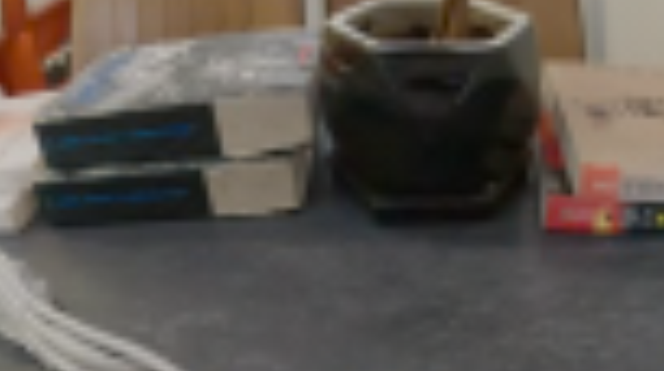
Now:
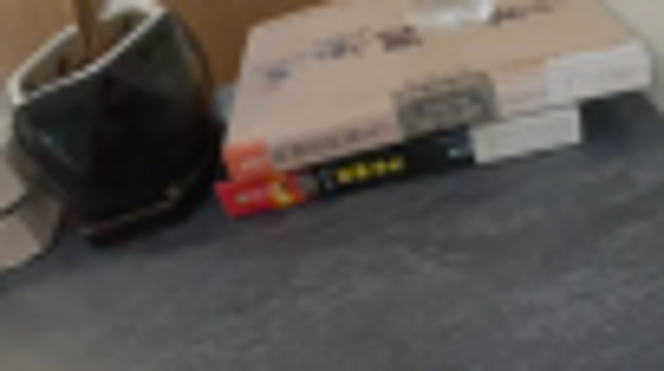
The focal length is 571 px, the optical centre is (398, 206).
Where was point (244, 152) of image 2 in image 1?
[599, 173]
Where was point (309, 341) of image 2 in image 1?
[652, 352]
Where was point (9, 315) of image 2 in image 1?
[249, 265]
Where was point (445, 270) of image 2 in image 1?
out of view
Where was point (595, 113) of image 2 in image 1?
out of view
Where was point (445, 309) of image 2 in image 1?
out of view
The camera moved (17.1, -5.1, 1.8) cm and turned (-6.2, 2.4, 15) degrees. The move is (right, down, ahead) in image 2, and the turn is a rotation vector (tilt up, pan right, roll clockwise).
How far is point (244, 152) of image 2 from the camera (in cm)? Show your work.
In image 1: (599, 173)
Lens distortion: too large to triangulate
Estimated depth ≈ 29.8 cm
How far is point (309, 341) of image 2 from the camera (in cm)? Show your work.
In image 1: (652, 352)
Lens distortion: too large to triangulate
Estimated depth ≈ 25.7 cm
